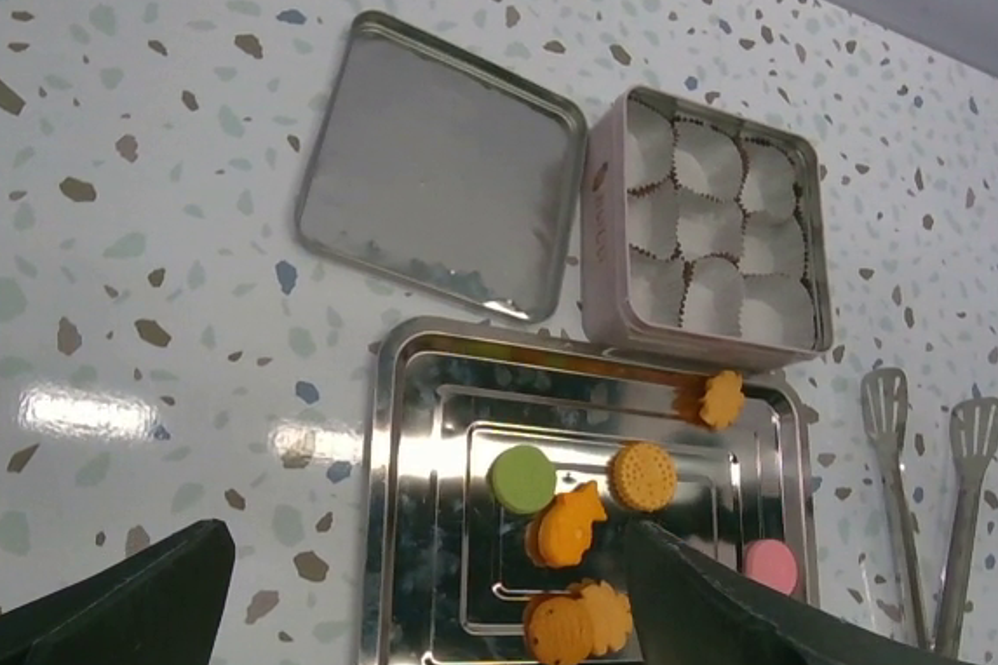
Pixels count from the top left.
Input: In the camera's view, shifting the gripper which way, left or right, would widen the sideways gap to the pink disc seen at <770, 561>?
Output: left
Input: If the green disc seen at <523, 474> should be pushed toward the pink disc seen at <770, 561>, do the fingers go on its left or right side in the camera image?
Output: left
